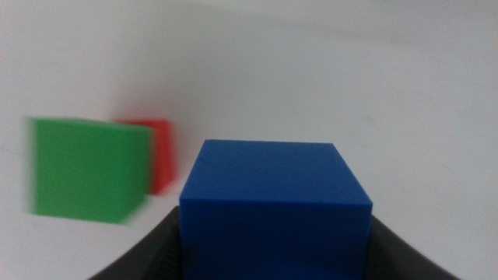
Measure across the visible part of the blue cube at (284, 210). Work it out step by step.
True span ≈ 5.2 cm
Endpoints: (180, 210), (371, 210)
Apparent span = 371 - 180 = 191 px
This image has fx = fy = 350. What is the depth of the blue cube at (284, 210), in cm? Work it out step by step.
Distance from the camera = focal length × true span / apparent span = 350 × 5.2 / 191 = 9.5 cm
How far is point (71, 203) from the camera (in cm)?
17.0
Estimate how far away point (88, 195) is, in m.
0.17
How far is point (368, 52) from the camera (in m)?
0.29
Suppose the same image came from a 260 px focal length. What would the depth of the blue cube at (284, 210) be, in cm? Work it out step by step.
Distance from the camera = focal length × true span / apparent span = 260 × 5.2 / 191 = 7.1 cm
